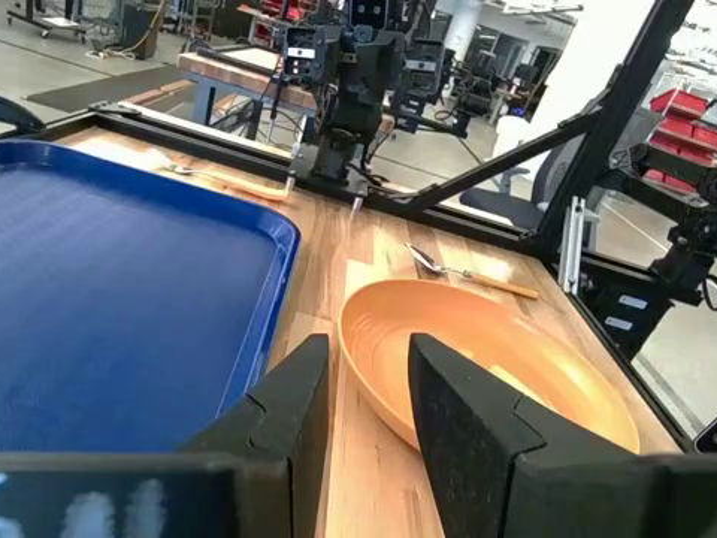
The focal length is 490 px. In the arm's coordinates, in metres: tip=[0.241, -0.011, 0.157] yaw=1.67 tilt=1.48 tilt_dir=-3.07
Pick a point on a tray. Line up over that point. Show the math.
Tray: pixel (69, 281)
Going straight down, the gripper lands: below the picture
Gap right in the picture ≈ -0.184 m
Gap up in the picture ≈ 0.258 m
Picture right, in the arm's axes = (cos(yaw), sin(yaw)) = (cos(1.67), sin(1.67)) = (-0.099, 0.995)
Picture up, in the arm's axes = (-sin(yaw), cos(yaw)) = (-0.995, -0.099)
Move = gap right × picture right + gap up × picture up = -0.184 × (-0.099, 0.995) + 0.258 × (-0.995, -0.099) = (-0.238, -0.209) m
Target = tip + move = (0.241, -0.011) + (-0.238, -0.209) = (0.003, -0.220) m
Distance to move = √((-0.238)² + (-0.209)²) = 0.317 m
Lined up already (within 0.02 m)? 0.317 ≥ 0.02, so no
